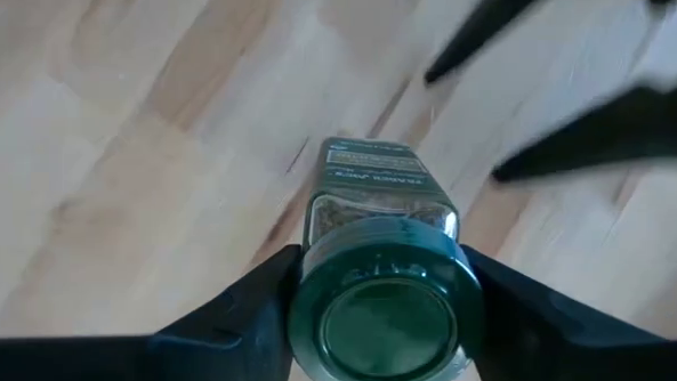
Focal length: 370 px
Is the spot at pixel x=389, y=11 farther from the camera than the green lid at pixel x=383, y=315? Yes
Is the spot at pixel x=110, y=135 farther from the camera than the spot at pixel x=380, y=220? Yes
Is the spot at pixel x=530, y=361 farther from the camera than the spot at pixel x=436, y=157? No
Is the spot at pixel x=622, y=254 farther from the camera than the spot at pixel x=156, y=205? Yes
